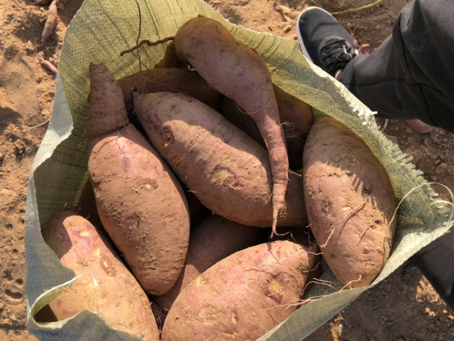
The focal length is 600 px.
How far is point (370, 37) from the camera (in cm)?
83.6
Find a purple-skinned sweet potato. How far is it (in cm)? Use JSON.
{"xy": [240, 88], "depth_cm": 61.0}
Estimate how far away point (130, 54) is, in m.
0.661
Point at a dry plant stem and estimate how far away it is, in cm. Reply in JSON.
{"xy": [147, 43], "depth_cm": 65.0}
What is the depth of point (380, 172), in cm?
58.6
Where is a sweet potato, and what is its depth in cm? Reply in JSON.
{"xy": [134, 190], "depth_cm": 58.8}
